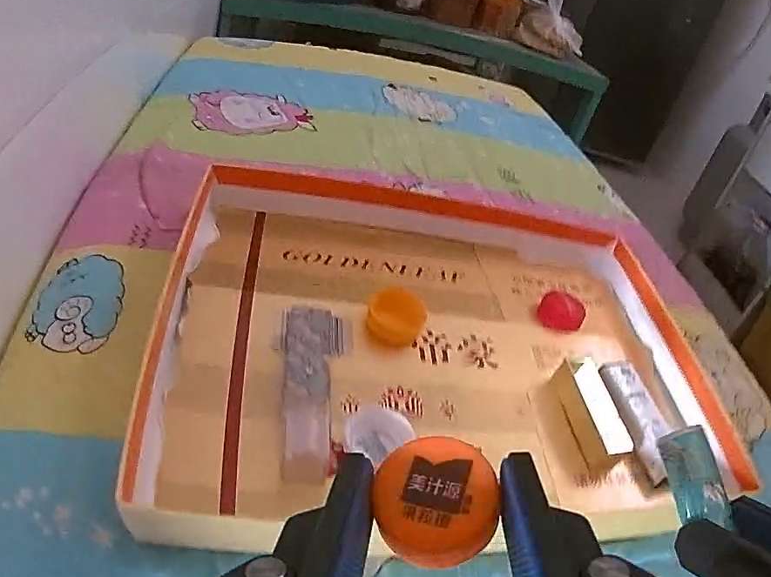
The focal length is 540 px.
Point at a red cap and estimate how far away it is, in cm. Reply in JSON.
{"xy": [559, 310], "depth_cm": 32.6}
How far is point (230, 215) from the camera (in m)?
0.317
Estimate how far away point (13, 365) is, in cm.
19.5
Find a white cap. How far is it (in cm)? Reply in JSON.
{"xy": [377, 428], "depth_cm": 22.5}
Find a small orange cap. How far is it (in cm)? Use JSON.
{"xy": [394, 314], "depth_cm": 27.9}
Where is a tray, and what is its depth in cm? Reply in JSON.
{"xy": [203, 517], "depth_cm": 15.2}
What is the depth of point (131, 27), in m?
0.340
